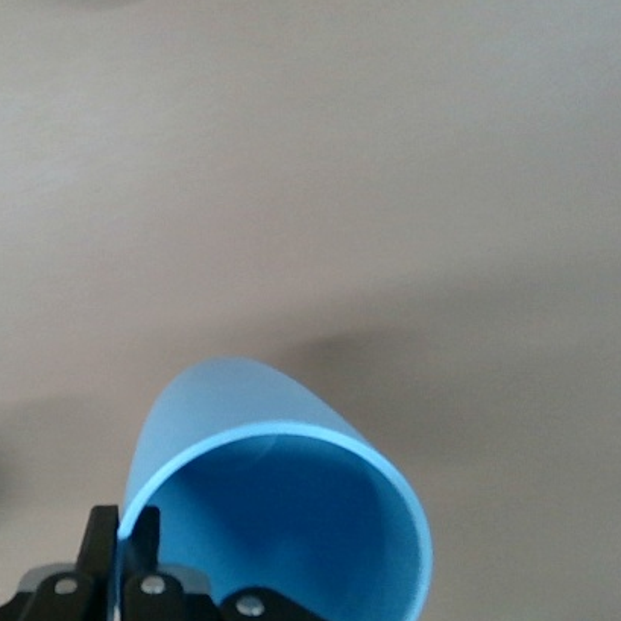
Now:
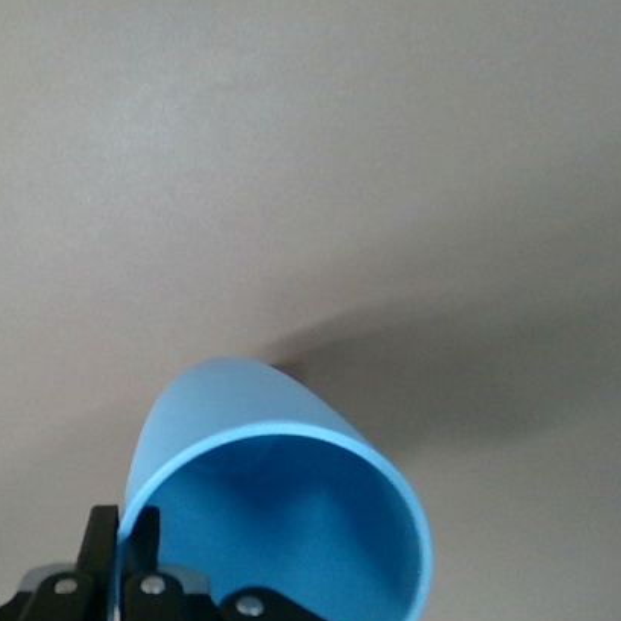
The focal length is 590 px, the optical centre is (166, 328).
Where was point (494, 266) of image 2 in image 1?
[88, 373]
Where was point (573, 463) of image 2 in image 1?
hidden
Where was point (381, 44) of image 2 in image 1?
[19, 182]
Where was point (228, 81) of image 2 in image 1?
out of view
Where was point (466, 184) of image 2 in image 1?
[73, 305]
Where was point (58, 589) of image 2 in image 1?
on the gripper
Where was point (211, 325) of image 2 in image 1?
out of view
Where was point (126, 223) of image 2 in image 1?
out of view
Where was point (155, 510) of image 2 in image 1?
on the gripper
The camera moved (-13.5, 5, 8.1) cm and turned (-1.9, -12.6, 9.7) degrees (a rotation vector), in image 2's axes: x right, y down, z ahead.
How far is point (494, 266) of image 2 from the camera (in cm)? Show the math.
In image 1: (88, 373)
Lens distortion: small
With the camera's turn undone = (88, 373) rotated by (1.9, 12.6, -9.7) degrees = (225, 355)
Parallax in x = 225 − 494 = -269 px
Pixels from centre = 225 − 166 = 59 px
Depth = (focal length × move right − pixels from centre × move ahead) / parallax = (590 × (-13.5) − 59 × 8.1) / (-269) = (-7965 − 477.9) / (-269) = -8442.9 / (-269) = 31.4 cm
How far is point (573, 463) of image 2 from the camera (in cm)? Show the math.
In image 1: hidden, so can't triangulate
Depth ≈ 32.4 cm
